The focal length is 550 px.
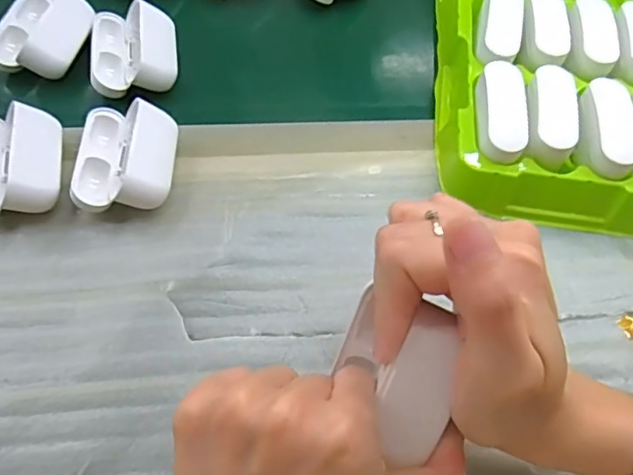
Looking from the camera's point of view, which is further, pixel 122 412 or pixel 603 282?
pixel 603 282

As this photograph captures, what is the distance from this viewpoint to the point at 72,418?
25.3cm

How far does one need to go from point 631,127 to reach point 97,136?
300 mm

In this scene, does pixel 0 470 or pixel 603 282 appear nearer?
pixel 0 470

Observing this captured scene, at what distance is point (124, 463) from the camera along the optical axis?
245 millimetres

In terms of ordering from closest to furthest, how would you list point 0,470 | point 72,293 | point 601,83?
point 0,470
point 72,293
point 601,83

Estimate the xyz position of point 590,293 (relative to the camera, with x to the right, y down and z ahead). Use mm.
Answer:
(150, 31, 299)

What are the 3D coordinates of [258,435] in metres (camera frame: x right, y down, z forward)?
(-0.018, 0.061, 0.167)

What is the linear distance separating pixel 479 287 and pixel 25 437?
21.7 centimetres

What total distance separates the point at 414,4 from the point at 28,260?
1.037 ft

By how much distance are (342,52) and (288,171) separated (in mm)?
120

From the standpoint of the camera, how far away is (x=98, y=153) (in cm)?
31.1

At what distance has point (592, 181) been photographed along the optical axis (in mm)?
300

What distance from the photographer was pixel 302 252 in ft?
0.99

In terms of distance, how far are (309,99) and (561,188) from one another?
0.559 ft

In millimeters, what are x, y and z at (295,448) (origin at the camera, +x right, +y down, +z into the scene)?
(-6, 64, 164)

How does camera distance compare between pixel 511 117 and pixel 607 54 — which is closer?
pixel 511 117

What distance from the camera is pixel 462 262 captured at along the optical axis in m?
0.16

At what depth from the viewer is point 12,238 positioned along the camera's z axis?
0.30m

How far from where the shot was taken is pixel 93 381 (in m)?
0.26

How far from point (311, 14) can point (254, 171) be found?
153mm

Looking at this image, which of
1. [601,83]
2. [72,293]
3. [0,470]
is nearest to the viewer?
[0,470]

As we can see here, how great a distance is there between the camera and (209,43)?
391 mm
